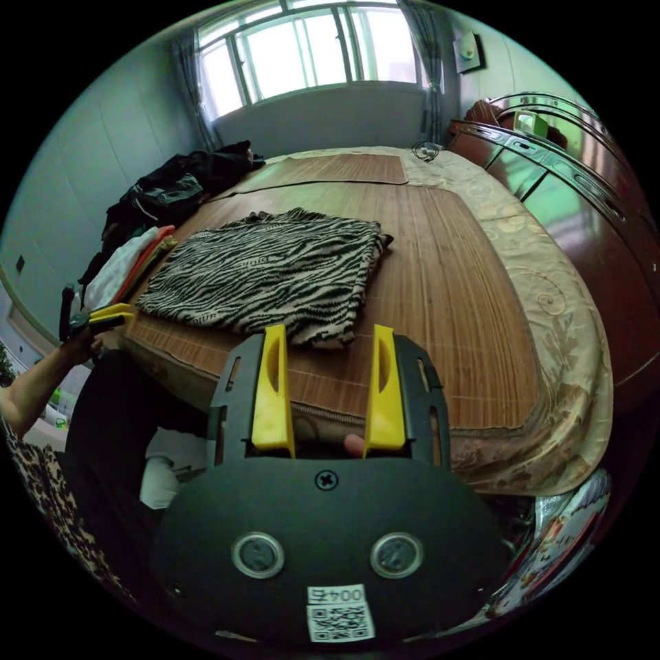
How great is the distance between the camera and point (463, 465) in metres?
0.185

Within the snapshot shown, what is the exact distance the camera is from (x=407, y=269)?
0.318m

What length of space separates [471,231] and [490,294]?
0.734 ft

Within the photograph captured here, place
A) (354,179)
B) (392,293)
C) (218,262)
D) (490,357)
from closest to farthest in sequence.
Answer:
(490,357), (392,293), (218,262), (354,179)

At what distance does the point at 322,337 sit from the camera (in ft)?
0.809

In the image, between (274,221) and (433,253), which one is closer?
(433,253)

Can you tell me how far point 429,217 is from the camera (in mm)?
402

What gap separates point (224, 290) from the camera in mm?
352

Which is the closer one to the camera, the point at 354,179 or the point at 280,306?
the point at 280,306

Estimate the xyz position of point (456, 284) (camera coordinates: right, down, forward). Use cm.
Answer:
(21.5, -8.5, 28.4)

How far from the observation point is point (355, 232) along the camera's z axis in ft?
1.227

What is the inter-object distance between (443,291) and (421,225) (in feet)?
0.714

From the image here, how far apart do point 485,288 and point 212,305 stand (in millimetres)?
519

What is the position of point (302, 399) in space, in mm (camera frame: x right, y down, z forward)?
(-37, 82, 225)

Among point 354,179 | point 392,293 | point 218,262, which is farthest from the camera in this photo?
point 354,179

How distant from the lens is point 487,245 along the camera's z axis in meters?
0.327

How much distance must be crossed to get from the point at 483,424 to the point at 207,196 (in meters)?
1.504

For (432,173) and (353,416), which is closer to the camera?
(353,416)

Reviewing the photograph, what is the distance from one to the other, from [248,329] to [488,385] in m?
0.351

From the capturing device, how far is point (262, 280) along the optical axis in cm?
33.8

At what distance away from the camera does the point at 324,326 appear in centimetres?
25.9

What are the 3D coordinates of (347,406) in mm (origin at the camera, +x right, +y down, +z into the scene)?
(18, 87, 216)

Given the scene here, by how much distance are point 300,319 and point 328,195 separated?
0.519m
